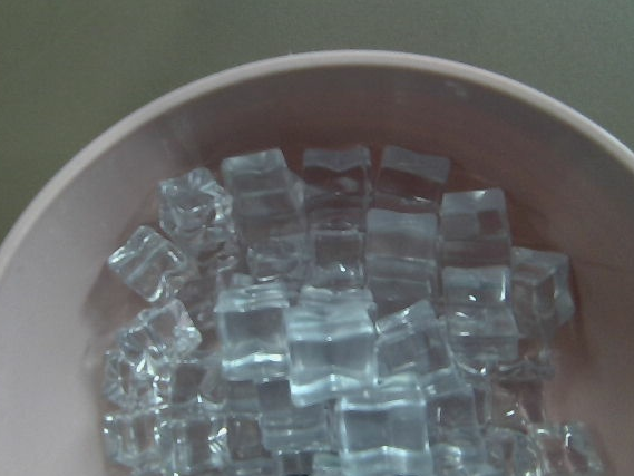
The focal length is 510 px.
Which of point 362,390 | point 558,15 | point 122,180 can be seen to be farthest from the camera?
point 558,15

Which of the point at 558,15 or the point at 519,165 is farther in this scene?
the point at 558,15

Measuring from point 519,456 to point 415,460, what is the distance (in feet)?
0.137

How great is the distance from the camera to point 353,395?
0.158 m

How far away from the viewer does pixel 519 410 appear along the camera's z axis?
0.584 feet

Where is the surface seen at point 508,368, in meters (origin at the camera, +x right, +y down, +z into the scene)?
(0.064, 0.044, 0.176)

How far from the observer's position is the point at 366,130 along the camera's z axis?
0.161 metres

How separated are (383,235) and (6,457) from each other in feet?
0.418

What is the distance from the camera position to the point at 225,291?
0.551ft

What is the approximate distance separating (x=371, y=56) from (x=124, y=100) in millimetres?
137

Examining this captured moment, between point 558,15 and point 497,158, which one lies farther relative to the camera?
point 558,15

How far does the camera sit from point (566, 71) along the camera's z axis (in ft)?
0.698

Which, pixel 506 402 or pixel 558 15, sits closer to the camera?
pixel 506 402

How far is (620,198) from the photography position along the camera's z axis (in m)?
0.130

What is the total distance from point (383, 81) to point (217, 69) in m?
0.110

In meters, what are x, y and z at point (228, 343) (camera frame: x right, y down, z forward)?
(-0.028, 0.034, 0.166)

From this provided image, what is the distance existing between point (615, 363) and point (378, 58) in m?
0.124

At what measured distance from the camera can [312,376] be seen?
159 mm

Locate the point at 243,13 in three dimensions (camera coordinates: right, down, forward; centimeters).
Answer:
(-3.1, -9.3, 21.3)

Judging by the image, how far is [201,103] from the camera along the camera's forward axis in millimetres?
123

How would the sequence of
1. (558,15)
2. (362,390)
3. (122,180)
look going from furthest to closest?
(558,15)
(362,390)
(122,180)

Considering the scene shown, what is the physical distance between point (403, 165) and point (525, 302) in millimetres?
60

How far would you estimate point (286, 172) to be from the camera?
0.166 metres
